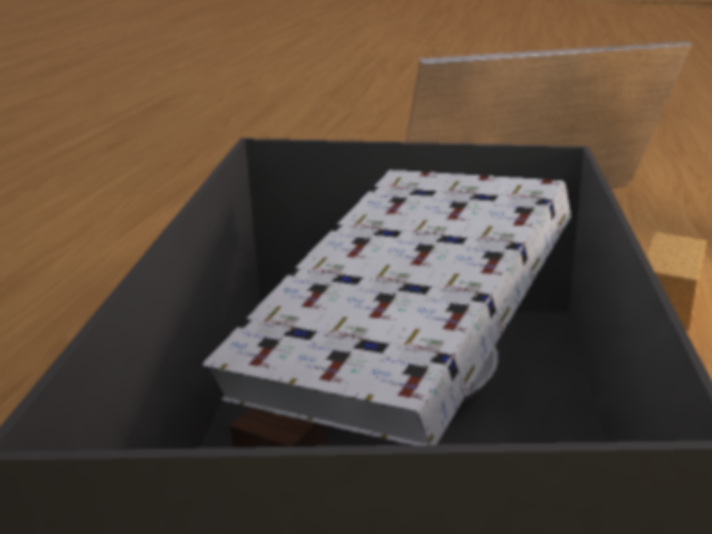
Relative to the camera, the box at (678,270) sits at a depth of 674 millimeters.
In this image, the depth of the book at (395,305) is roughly 473 millimeters.
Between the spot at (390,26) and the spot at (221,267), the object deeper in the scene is the spot at (390,26).
